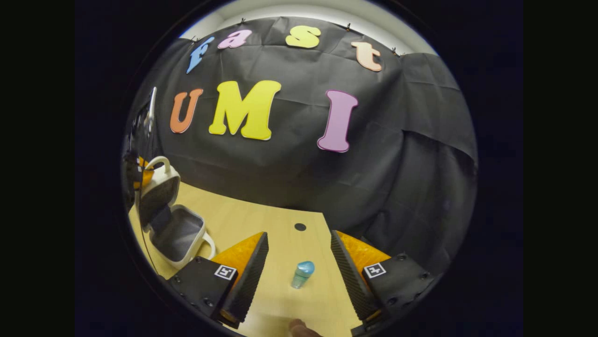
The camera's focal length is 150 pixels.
Report the depth value at pixel (315, 187). (in cm) Answer: 80.6 cm.
Report the depth value at pixel (264, 222). (in cm) Answer: 68.4 cm.
Report the depth value at pixel (252, 155). (in cm) Answer: 71.2 cm.
Report the depth value at pixel (388, 152). (in cm) Answer: 77.6 cm.
